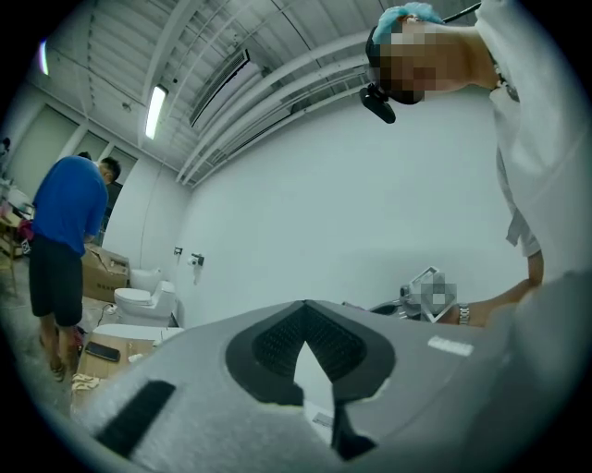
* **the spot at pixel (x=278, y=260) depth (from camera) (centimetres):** 74
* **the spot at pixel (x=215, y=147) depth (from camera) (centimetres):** 167
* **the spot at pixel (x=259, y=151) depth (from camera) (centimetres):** 140
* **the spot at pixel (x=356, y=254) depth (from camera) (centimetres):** 54
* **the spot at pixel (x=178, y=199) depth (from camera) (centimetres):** 265
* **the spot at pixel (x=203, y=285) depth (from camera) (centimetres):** 116
